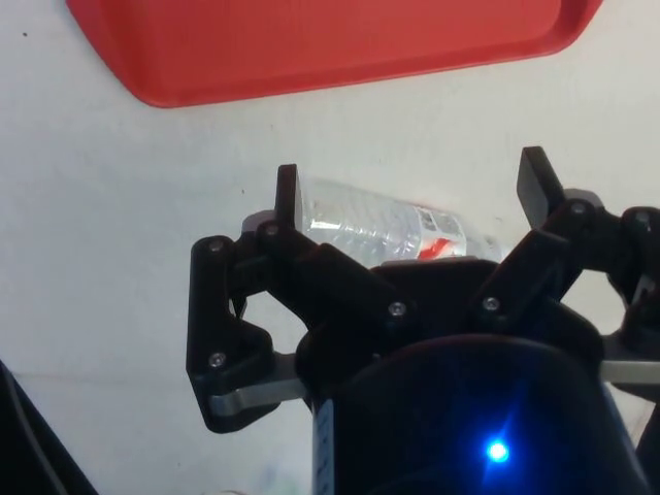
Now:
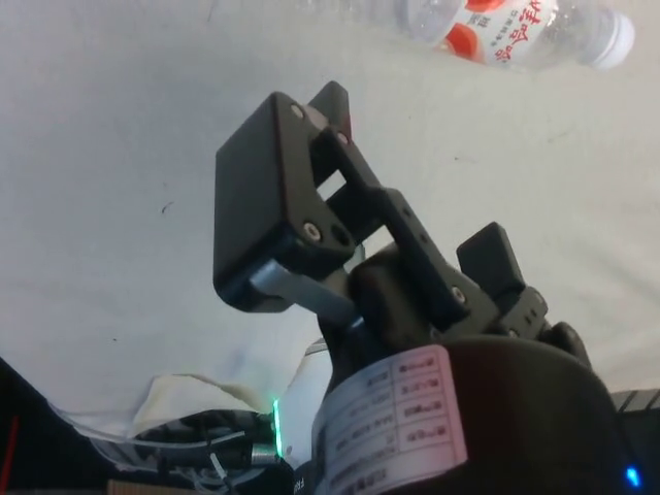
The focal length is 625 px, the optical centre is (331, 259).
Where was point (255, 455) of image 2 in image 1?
out of view
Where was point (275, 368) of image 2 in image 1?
[297, 481]
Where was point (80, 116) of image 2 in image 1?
[186, 314]
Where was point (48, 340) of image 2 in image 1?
[129, 466]
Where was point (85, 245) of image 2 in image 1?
[171, 394]
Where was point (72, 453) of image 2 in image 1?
out of view
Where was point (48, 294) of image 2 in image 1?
[138, 430]
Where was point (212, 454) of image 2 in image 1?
out of view
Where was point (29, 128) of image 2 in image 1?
[152, 323]
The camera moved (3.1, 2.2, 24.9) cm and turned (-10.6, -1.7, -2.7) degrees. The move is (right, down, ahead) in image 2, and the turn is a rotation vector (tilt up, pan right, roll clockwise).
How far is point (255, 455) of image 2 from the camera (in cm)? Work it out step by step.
Same point in image 1: out of view, so can't triangulate
Depth ≈ 83.2 cm
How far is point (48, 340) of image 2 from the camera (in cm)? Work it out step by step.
Same point in image 1: (129, 466)
Lens distortion: small
With the camera's turn undone = (129, 466) rotated by (10.6, 1.7, 2.7) degrees = (151, 334)
Disparity in x = 151 - 48 = 103 px
Pixels from centre = 151 - 331 = -180 px
Depth = (focal length * move right - pixels from centre * move ahead) / disparity = (625 * 3.1 - (-180) * 24.9) / 103 = (1937.5 - (-4482)) / 103 = 6419.5 / 103 = 62.3 cm
